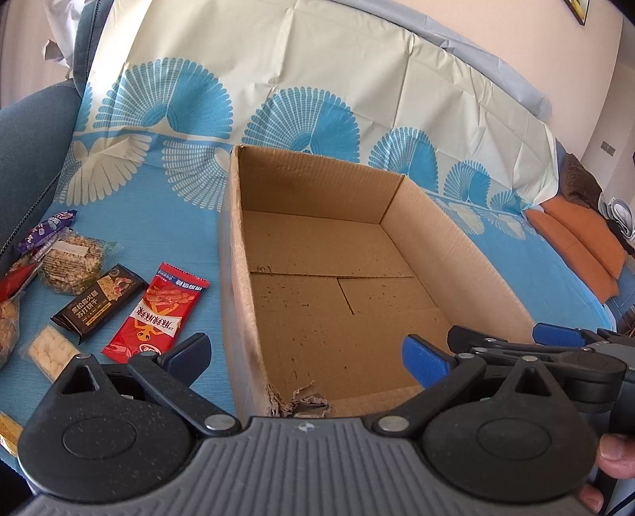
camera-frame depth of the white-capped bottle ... not in frame
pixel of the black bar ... (99, 303)
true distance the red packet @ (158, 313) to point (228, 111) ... 399 millimeters
